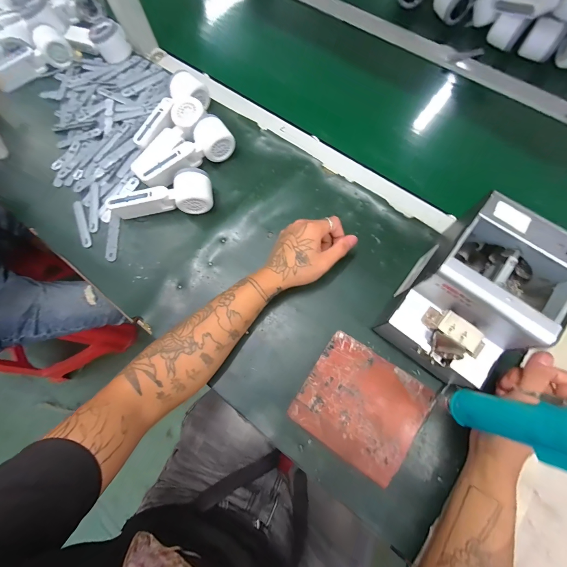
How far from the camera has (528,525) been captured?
13.62 inches

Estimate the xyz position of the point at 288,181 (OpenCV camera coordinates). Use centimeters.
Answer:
(1.0, -18.0, 49.1)

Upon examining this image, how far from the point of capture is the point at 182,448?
51.0 centimetres

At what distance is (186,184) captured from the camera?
44.4 centimetres

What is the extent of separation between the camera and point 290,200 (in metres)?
0.48

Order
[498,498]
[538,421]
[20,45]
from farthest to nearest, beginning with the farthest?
[20,45] > [498,498] > [538,421]

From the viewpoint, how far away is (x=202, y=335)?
0.36 meters

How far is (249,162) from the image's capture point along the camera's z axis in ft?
1.66

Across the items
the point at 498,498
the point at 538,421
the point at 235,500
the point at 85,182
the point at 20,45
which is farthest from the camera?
the point at 20,45

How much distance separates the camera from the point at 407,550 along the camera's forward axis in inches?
13.65

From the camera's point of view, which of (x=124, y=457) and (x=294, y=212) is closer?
(x=124, y=457)

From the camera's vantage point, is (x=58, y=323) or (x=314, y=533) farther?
(x=58, y=323)

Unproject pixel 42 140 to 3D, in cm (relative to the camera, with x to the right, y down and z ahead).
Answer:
(-46.2, -27.4, 53.4)

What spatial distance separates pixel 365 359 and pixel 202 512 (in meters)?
0.35

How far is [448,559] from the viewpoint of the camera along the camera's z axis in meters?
0.30

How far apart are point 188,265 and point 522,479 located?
0.56 metres

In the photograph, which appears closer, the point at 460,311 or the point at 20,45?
the point at 460,311

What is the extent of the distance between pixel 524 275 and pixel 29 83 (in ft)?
3.05

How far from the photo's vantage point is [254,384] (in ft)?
1.31

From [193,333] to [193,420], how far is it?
0.843 feet

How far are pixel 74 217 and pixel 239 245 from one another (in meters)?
0.29

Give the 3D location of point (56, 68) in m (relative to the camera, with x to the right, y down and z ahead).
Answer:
(-0.472, -0.447, 0.579)

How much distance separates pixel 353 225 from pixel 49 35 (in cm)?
72.6
